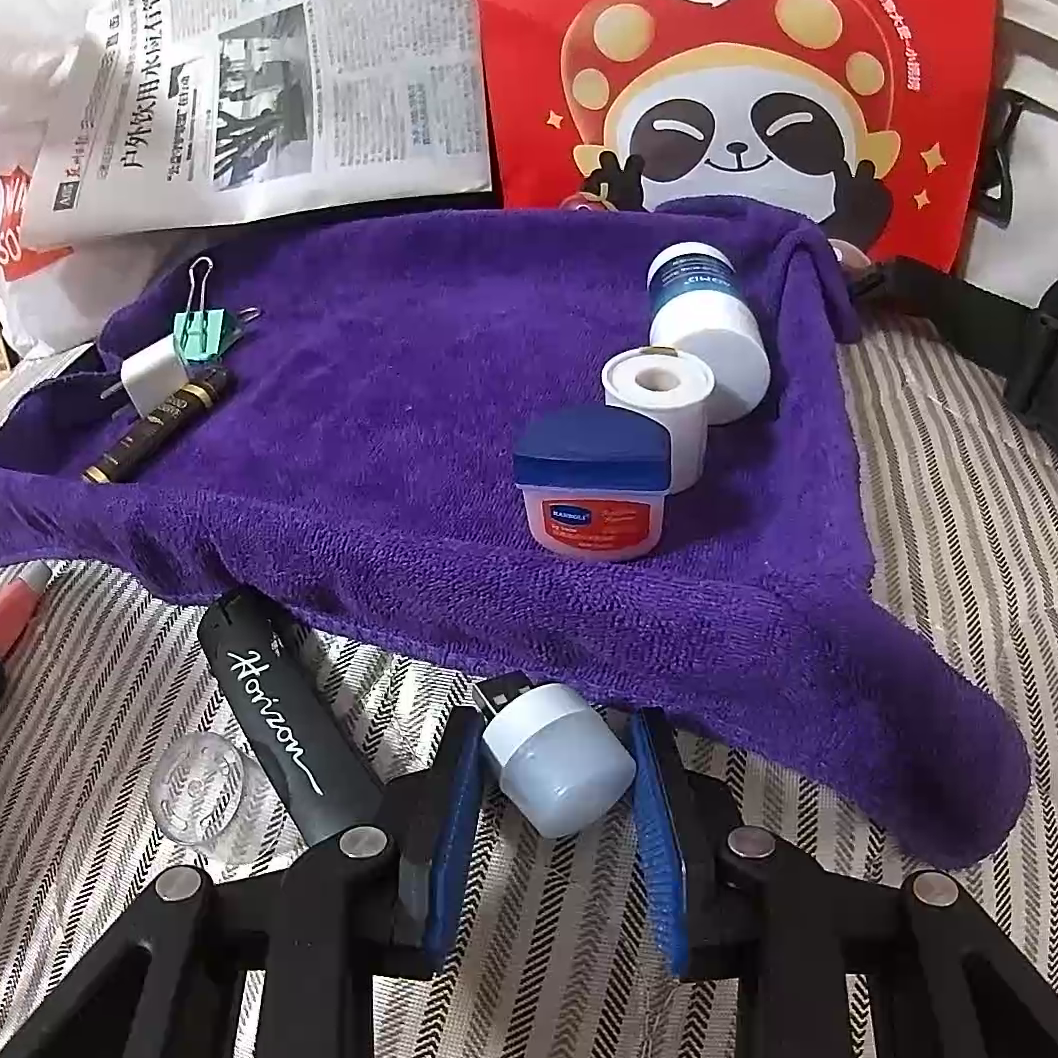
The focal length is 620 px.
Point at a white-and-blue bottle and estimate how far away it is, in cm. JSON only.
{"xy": [700, 310], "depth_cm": 16.8}
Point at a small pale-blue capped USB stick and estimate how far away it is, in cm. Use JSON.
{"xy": [560, 760], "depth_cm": 10.4}
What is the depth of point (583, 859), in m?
0.11
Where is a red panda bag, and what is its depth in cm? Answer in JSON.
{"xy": [735, 60], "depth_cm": 18.1}
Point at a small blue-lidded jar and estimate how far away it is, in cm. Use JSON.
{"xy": [595, 490], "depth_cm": 13.5}
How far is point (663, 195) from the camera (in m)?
0.24
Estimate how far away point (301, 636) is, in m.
0.15
